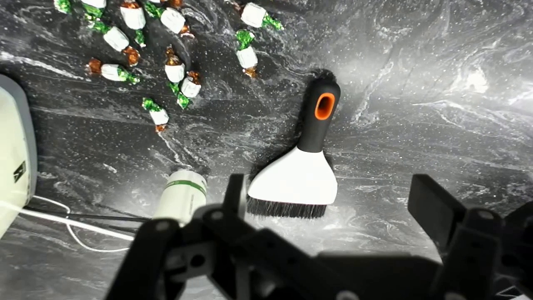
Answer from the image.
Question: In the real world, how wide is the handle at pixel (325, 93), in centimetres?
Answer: I'd estimate 3.3 centimetres.

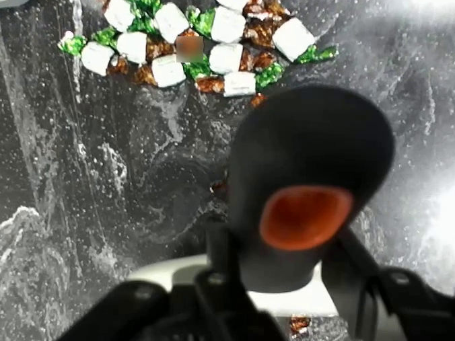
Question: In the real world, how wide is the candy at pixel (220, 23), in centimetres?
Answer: I'd estimate 2.1 centimetres.

